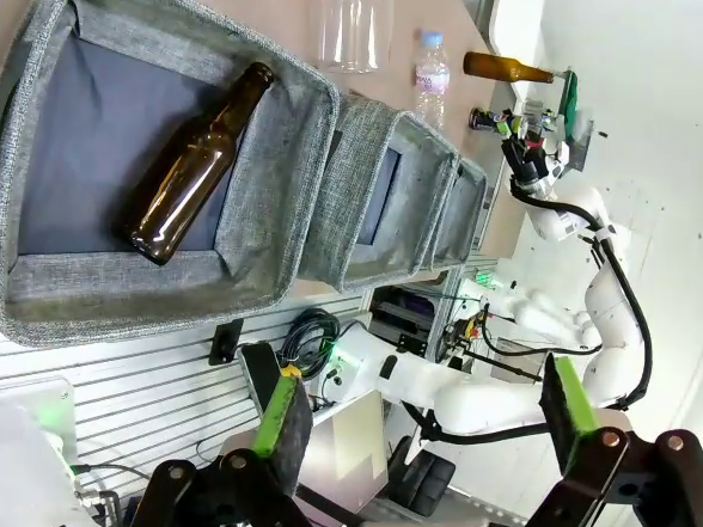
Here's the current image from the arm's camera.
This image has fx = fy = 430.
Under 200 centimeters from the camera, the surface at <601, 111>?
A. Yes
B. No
B
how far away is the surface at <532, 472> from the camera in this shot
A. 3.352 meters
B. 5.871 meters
A
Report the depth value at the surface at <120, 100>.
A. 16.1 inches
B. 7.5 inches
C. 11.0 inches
C
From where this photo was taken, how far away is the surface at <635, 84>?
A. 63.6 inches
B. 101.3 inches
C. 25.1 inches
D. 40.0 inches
B
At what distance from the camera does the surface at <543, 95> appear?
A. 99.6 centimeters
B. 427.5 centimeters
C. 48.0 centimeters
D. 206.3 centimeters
D
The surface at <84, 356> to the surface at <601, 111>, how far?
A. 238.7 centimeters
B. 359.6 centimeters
B
